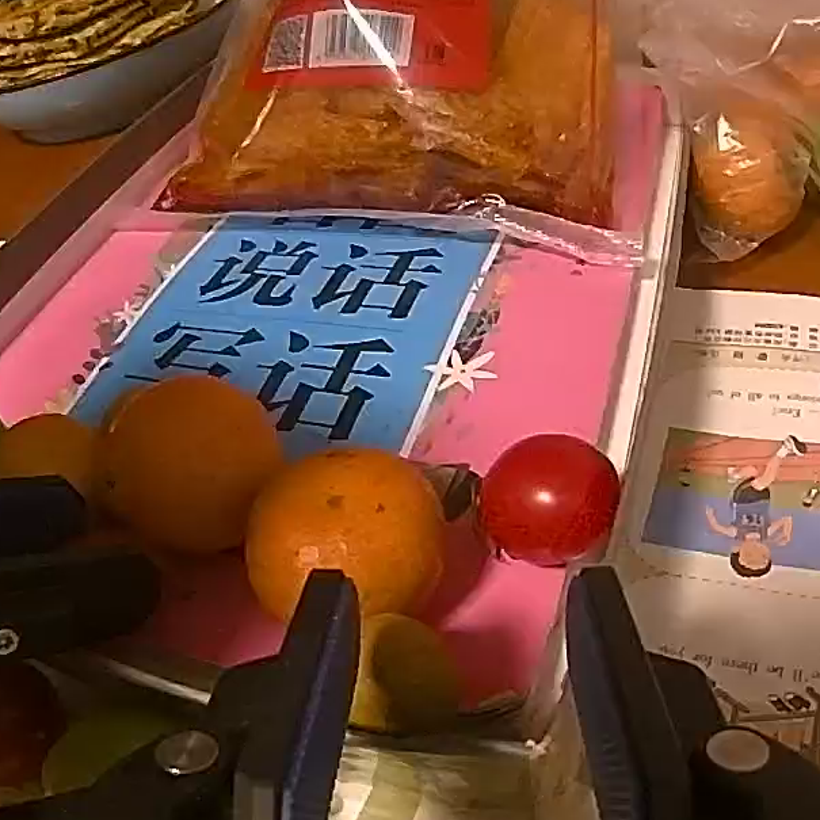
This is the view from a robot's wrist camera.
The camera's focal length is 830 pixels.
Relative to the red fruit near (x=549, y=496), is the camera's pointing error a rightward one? no
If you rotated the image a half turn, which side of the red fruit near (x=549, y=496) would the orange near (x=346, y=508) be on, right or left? right
